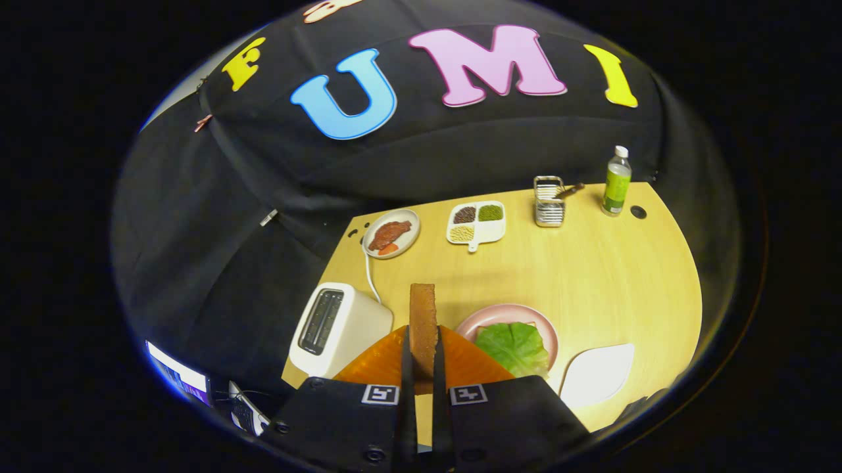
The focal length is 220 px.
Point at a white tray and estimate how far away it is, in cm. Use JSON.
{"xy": [489, 230], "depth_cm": 53.6}
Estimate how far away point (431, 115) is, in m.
0.484
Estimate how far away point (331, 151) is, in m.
0.625
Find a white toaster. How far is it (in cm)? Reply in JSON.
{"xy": [343, 322], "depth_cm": 32.2}
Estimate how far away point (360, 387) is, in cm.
6.5
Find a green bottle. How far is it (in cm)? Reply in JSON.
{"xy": [609, 205], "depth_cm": 38.4}
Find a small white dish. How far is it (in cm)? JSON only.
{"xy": [398, 215], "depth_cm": 74.8}
